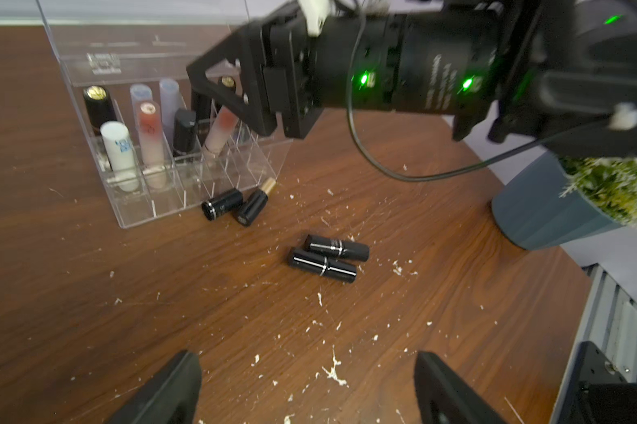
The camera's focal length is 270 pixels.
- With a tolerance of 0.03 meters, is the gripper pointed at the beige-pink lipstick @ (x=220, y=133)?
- No.
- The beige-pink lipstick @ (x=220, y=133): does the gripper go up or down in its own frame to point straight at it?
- You'd move up.
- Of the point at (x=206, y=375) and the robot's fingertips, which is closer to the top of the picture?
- The robot's fingertips are nearer the top of the picture than the point at (x=206, y=375).
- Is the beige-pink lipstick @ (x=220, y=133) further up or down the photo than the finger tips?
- In the photo, the beige-pink lipstick @ (x=220, y=133) appears further up.
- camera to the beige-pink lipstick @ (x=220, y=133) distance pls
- 0.248 meters from the camera.
